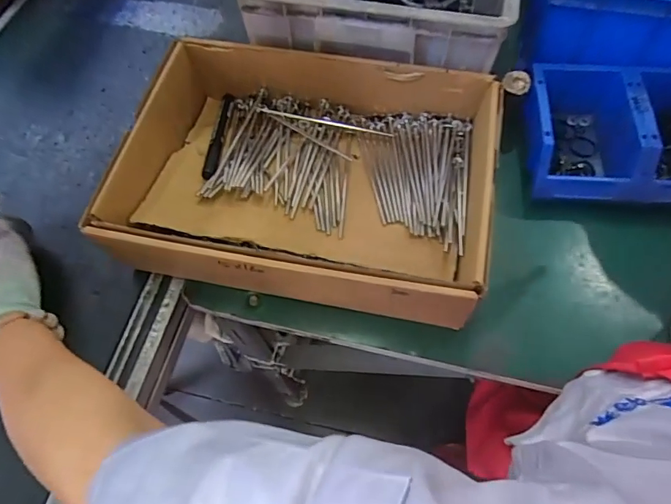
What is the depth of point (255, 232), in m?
0.449
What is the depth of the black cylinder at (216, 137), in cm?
54.3
